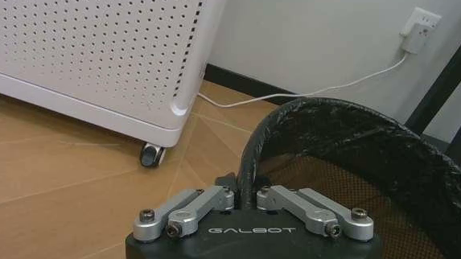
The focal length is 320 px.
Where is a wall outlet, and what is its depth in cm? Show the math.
Pixel: (421, 22)
Edge pixels: (406, 50), (428, 12)
Size in pixels = sqrt((428 - 406)^2 + (50 - 12)^2) = 44 px
Real size: about 12.1 cm
Depth = focal length * real size / size in pixels = 320 * 12.1 / 44 = 88.0 cm
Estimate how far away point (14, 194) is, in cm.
49.4
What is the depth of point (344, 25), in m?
0.95
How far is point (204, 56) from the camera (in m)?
0.59
